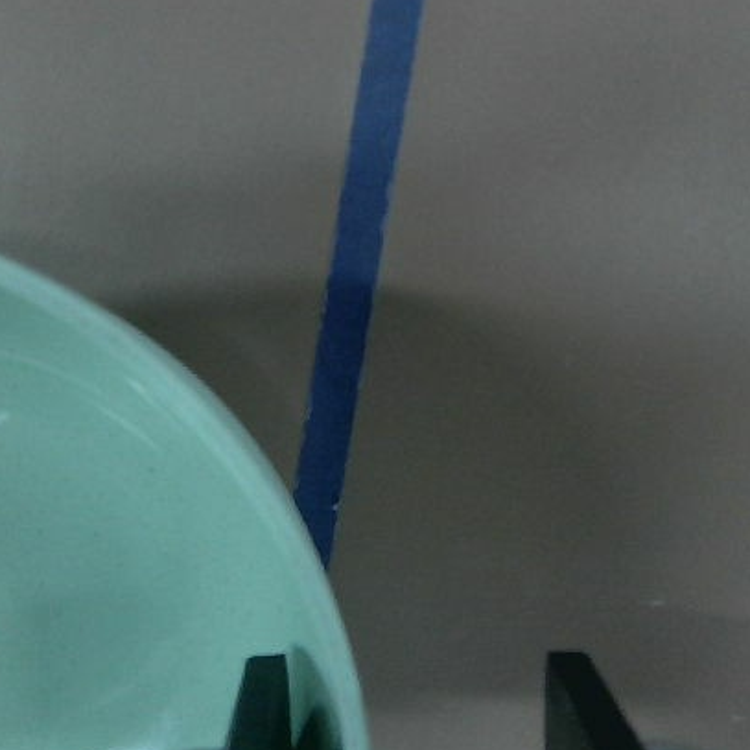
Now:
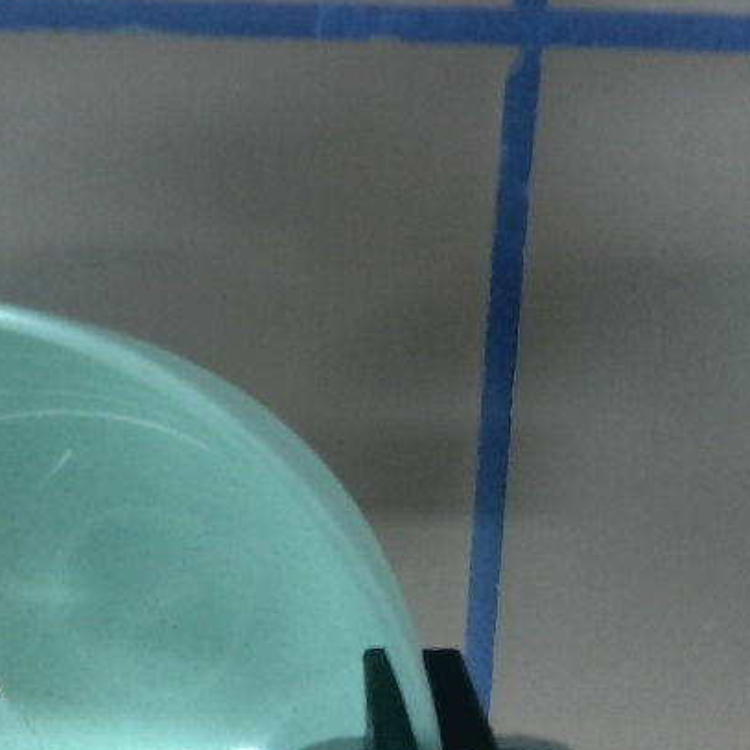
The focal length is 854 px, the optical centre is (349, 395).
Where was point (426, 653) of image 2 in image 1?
on the gripper
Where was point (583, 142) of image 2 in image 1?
out of view
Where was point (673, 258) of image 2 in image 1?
[655, 29]
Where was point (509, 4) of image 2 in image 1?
out of view
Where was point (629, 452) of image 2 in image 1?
[564, 329]
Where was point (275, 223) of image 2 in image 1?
out of view
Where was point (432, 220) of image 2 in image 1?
out of view
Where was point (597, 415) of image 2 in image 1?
[522, 267]
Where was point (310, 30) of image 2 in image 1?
out of view
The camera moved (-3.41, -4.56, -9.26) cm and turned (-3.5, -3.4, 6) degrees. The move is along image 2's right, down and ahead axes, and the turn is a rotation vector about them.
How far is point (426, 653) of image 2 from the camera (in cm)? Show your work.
In image 1: it moves with the camera, so can't triangulate
Estimated depth ≈ 15.6 cm
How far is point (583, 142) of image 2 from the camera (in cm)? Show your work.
In image 1: out of view, so can't triangulate
Estimated depth ≈ 24.1 cm
